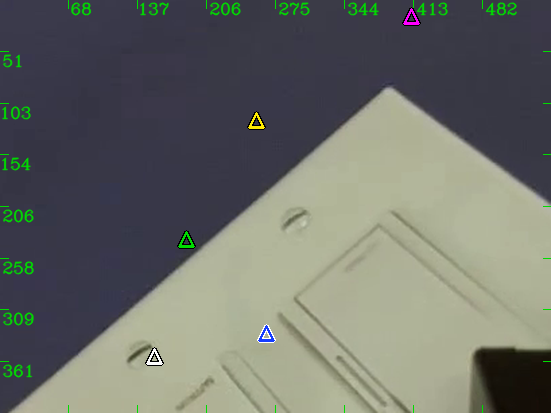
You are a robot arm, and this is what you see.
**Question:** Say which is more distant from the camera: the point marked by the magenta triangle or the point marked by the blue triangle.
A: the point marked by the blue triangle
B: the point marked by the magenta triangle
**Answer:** B

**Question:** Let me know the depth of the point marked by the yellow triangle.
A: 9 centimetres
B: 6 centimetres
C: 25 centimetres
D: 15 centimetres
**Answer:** C

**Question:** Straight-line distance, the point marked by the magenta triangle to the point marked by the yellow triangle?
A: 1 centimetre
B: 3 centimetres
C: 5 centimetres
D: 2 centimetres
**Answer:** C

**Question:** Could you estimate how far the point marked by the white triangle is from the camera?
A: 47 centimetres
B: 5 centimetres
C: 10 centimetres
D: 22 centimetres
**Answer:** D

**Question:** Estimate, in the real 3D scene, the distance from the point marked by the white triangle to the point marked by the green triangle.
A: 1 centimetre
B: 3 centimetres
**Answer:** B

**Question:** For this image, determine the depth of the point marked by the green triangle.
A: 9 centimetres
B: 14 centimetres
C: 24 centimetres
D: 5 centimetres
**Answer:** C

